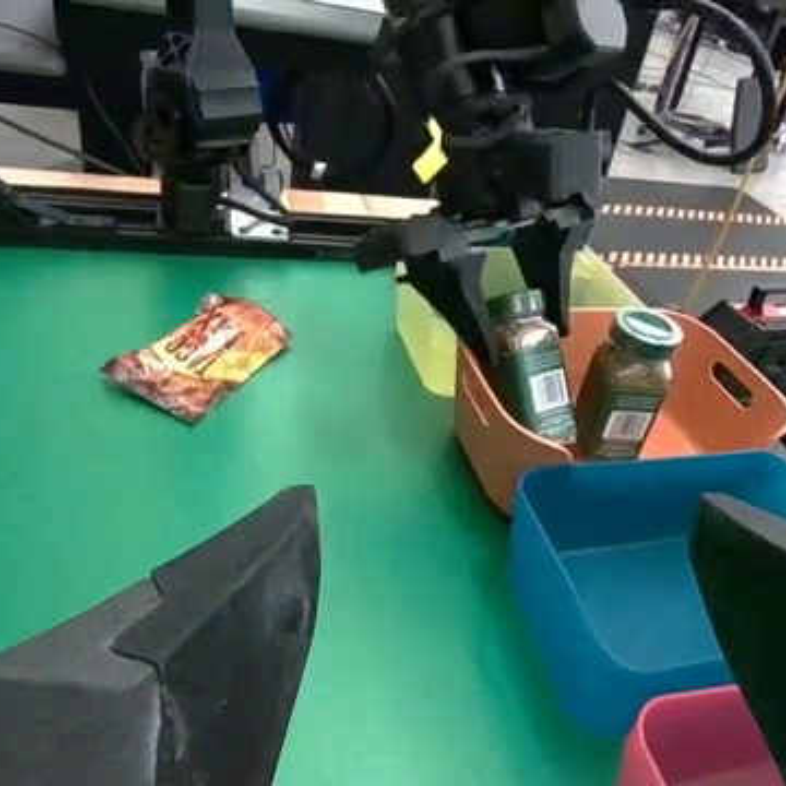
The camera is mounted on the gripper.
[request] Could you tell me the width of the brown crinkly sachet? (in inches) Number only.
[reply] 2.3
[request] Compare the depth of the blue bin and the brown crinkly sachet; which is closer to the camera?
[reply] blue bin
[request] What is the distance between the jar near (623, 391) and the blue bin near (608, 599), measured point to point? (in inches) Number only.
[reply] 5.1
